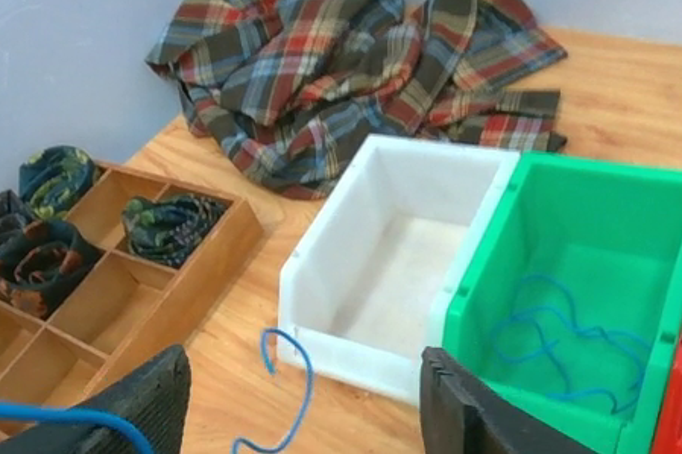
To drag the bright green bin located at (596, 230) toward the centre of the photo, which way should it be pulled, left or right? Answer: left
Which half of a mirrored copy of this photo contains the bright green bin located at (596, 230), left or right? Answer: left
